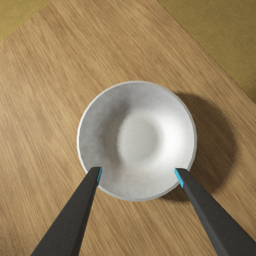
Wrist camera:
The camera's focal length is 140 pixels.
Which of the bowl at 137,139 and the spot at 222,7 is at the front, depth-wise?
bowl at 137,139
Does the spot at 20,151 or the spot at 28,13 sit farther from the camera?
spot at 28,13
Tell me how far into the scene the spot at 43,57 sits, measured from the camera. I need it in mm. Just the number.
271
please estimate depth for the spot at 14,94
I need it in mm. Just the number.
271
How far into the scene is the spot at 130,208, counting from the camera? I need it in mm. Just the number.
202
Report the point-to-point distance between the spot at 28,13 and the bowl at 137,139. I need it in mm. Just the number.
1587
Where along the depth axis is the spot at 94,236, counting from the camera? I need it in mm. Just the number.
205
